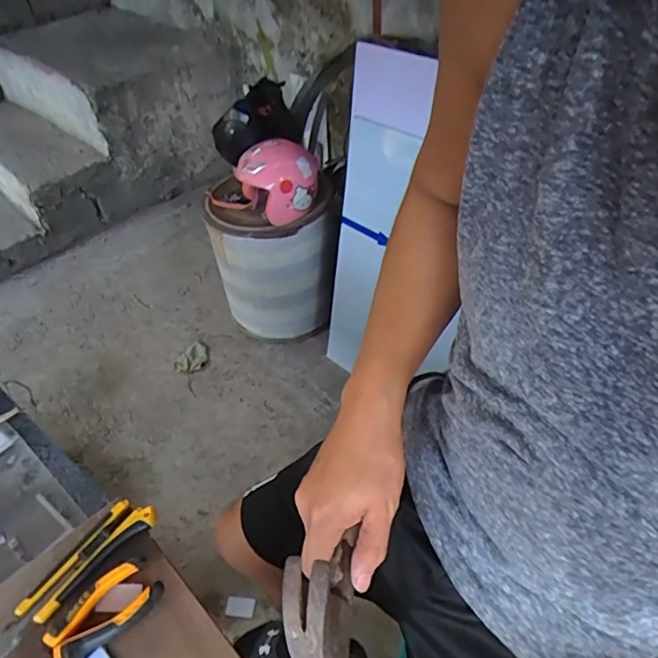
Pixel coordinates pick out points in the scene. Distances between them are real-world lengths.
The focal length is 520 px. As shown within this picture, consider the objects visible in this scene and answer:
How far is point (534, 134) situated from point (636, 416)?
15.7 centimetres

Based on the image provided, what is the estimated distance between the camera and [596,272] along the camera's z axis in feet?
0.89

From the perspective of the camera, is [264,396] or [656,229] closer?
[656,229]

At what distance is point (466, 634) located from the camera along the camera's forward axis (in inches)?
16.55

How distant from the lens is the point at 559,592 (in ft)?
1.13

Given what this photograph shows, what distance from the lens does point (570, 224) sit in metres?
0.27

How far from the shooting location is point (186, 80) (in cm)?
231.6

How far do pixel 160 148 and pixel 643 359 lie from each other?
7.962 ft

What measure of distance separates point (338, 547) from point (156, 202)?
2.32 m

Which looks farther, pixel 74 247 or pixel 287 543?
pixel 74 247

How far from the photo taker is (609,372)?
279mm

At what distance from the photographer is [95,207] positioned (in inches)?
85.99

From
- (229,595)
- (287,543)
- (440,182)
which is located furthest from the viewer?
(229,595)

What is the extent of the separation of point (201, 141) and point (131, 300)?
2.936 feet

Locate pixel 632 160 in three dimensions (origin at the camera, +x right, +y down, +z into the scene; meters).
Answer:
(0.135, -0.075, 0.232)

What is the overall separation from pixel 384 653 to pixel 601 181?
1.07 m

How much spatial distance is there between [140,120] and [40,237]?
24.71 inches

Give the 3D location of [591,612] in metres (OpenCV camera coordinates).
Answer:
(0.171, 0.184, 0.340)

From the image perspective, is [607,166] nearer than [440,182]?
Yes

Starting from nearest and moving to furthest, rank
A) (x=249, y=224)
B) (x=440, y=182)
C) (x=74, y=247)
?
(x=440, y=182) < (x=249, y=224) < (x=74, y=247)

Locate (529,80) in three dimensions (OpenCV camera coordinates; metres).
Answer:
(0.102, -0.126, 0.265)

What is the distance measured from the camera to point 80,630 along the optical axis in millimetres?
449

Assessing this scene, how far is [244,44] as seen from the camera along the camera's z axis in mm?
2315
